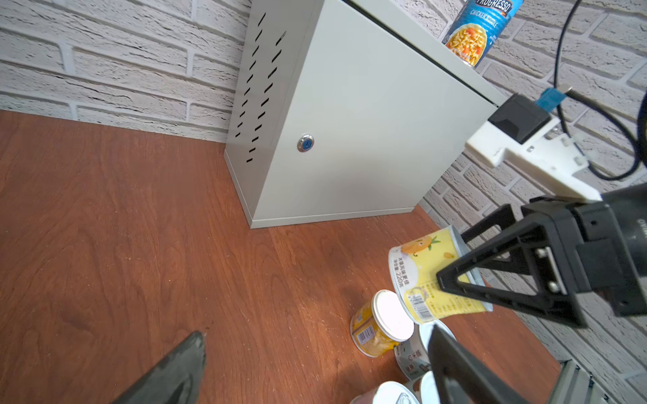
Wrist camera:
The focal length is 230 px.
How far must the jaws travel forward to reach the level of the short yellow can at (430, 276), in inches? approximately 3.5 inches
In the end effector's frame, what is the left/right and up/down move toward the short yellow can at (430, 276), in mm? right 99 millimetres / down 47 millimetres
